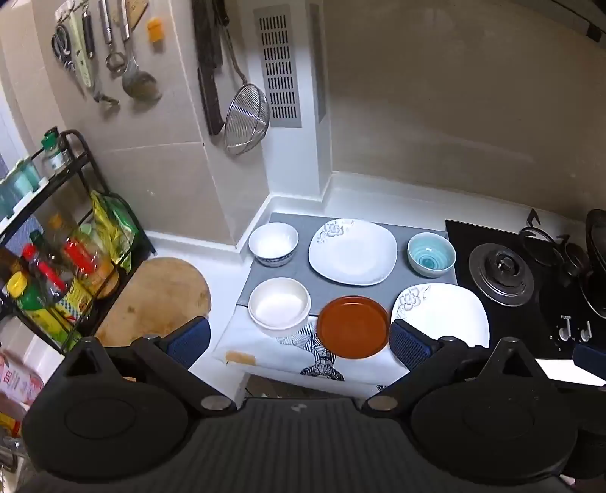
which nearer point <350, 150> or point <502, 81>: point <502, 81>
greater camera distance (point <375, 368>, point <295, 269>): point <295, 269>
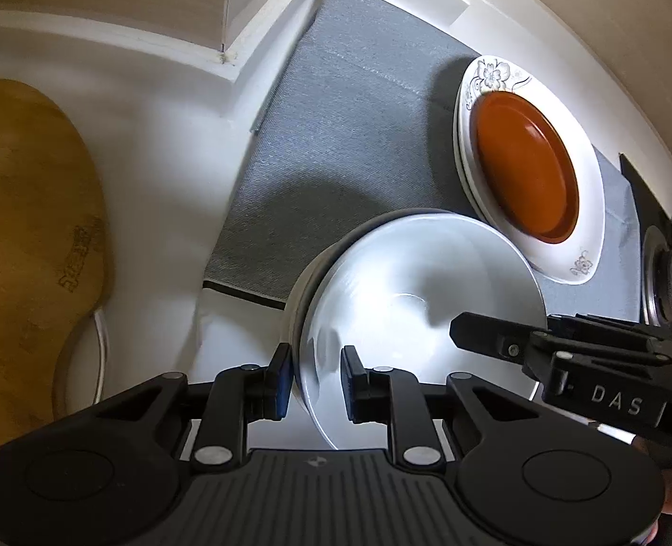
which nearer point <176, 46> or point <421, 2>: point <176, 46>
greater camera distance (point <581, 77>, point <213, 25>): point <581, 77>
